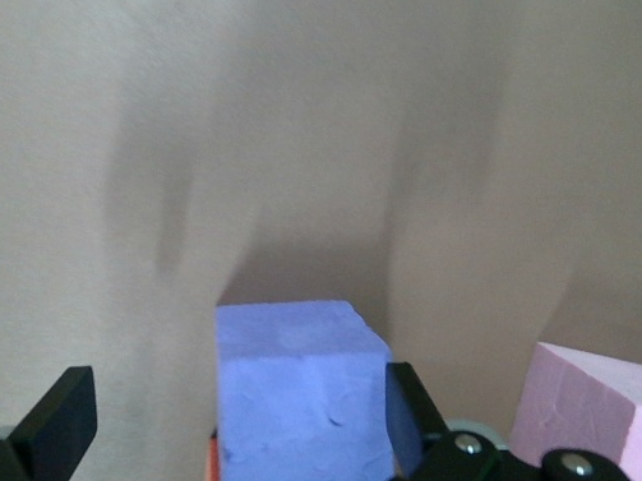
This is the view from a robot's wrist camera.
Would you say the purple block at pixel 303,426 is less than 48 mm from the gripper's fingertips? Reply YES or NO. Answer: YES
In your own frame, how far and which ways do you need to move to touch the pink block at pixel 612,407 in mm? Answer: 142 right, 27 down, 21 forward
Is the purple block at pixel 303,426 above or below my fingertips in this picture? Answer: below
